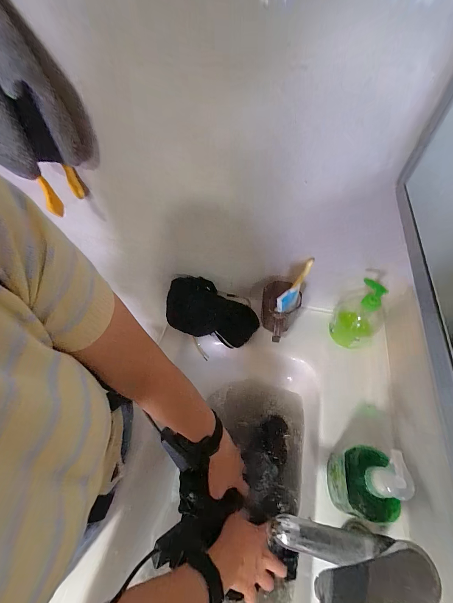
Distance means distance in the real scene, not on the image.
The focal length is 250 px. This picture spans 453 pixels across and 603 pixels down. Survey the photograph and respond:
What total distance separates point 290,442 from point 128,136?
1.963 ft

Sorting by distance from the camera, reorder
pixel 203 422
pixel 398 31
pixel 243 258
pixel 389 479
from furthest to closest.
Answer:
pixel 243 258, pixel 203 422, pixel 389 479, pixel 398 31

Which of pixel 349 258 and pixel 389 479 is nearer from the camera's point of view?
pixel 389 479

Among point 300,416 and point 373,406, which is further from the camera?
point 300,416

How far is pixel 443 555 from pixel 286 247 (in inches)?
19.74

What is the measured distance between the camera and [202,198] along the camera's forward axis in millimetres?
418

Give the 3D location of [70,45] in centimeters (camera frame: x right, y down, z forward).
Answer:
(-16.3, -26.7, 26.5)

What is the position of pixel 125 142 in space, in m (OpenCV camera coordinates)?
(-0.143, -0.227, 0.360)

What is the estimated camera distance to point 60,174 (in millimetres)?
445

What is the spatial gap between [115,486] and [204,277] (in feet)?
1.345

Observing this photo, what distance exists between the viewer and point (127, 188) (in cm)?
44.4

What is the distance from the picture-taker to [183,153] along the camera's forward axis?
332mm

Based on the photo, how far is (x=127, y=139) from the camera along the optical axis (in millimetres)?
354

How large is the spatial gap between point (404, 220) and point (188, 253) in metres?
0.384

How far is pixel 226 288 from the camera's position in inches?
23.72

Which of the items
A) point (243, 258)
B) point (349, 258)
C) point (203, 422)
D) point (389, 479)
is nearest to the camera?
point (389, 479)

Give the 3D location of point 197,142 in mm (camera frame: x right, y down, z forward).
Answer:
(-34, -186, 297)

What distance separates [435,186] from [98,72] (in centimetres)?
42.6

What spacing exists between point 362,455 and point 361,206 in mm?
352

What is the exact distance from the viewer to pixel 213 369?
0.577 meters

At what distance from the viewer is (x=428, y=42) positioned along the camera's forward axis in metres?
0.239

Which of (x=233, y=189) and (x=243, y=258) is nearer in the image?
(x=233, y=189)

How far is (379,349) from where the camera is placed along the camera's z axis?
50.0 centimetres
